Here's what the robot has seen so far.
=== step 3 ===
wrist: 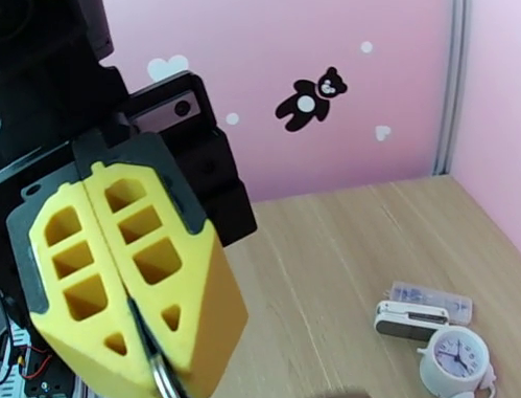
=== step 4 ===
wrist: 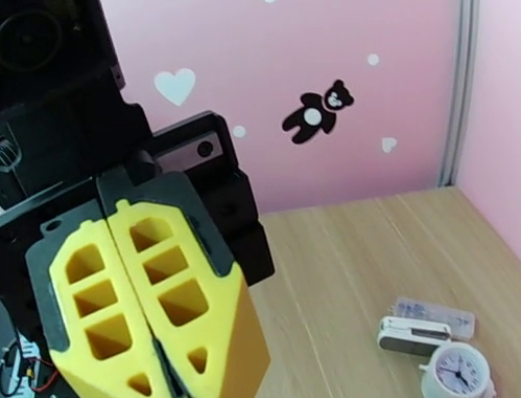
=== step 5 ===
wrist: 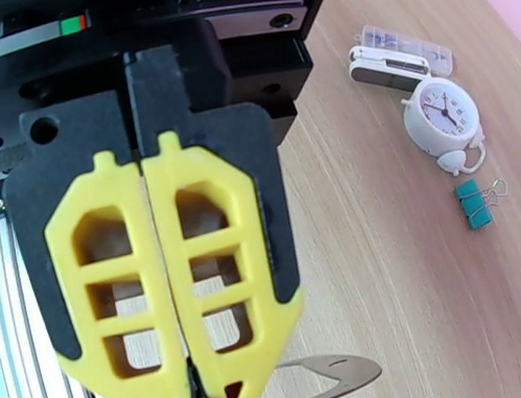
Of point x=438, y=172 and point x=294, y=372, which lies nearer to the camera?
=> Point x=294, y=372
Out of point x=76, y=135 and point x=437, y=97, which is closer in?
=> Point x=76, y=135
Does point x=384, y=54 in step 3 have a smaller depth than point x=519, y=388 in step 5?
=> No
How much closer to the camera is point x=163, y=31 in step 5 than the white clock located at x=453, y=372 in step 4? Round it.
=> 39 centimeters
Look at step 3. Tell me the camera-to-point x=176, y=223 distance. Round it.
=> Approx. 11 centimeters
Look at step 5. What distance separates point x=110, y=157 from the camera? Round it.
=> Approx. 8 centimeters
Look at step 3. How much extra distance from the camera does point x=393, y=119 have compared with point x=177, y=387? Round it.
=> Approx. 77 centimeters
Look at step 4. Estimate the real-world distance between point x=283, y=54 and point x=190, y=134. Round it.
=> Approx. 62 centimeters
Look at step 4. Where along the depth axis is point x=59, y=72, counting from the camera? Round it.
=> Approx. 10 centimeters
